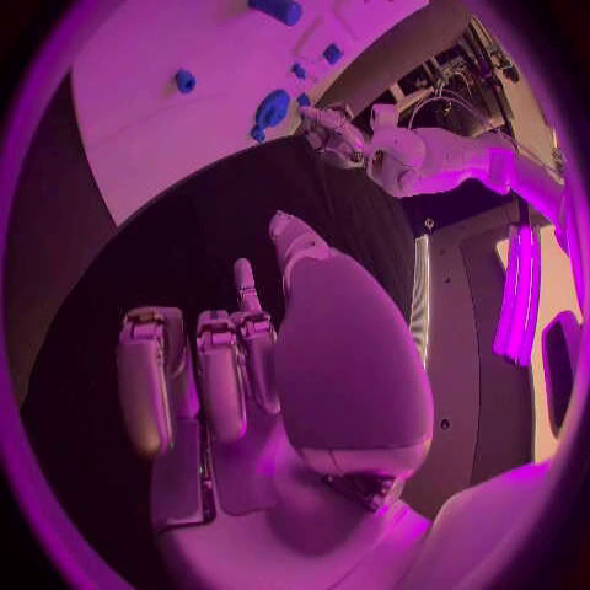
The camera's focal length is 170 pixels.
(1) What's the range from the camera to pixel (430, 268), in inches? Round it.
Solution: 67 inches.
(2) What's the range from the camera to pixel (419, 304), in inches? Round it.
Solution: 60 inches.
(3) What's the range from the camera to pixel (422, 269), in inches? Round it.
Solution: 70 inches.
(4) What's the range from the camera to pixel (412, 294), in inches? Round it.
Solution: 64 inches.
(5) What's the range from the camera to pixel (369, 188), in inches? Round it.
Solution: 53 inches.
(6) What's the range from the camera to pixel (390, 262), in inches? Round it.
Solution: 52 inches.
